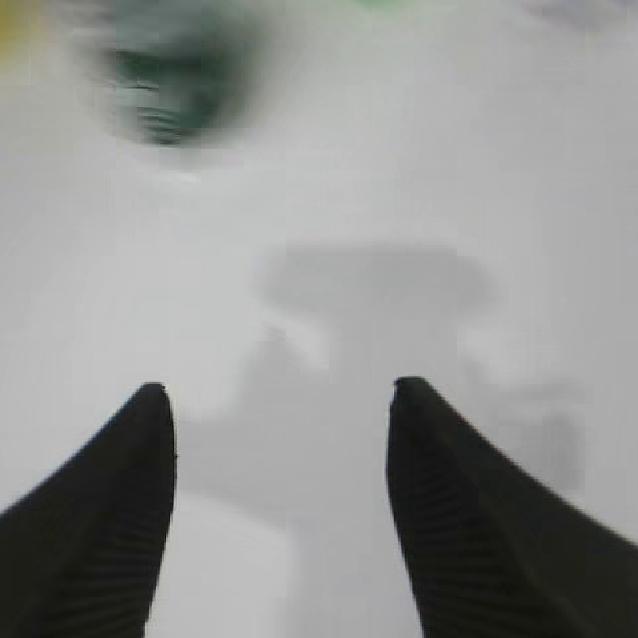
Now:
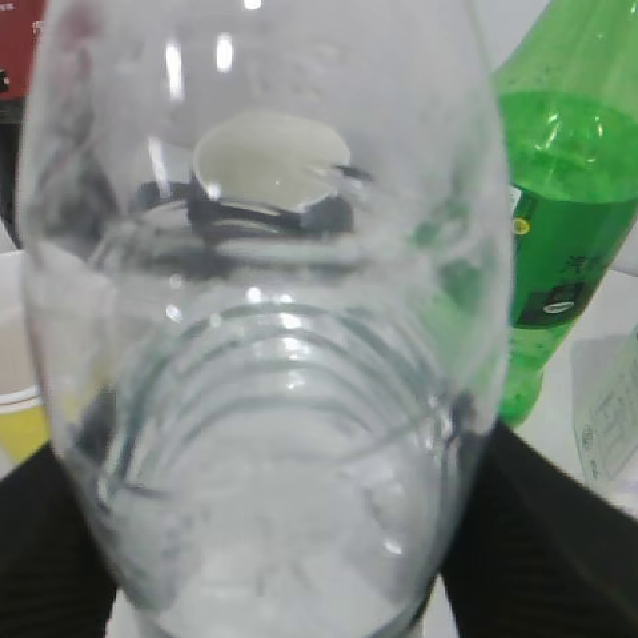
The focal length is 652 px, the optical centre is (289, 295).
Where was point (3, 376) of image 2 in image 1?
out of view
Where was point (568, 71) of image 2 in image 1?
out of view
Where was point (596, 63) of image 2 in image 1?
out of view
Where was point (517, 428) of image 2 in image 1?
[328, 5]
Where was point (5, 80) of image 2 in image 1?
out of view
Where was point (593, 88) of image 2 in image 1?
out of view
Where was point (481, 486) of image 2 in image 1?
on the gripper
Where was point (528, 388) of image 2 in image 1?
out of view
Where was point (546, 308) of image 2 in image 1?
out of view
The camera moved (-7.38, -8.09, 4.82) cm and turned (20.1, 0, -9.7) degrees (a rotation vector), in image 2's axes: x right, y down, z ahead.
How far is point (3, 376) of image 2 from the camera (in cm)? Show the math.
In image 1: out of view, so can't triangulate
Depth ~ 24.0 cm
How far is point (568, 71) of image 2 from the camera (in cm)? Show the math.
In image 1: out of view, so can't triangulate
Depth ~ 21.7 cm
